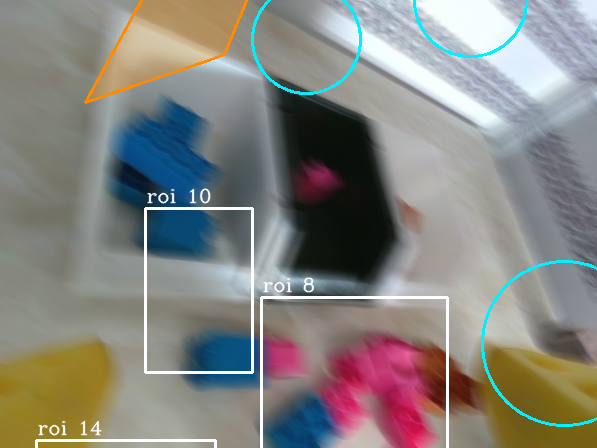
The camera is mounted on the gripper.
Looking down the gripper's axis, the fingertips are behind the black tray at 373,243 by 23 centimeters.
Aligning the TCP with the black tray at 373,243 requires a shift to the right.
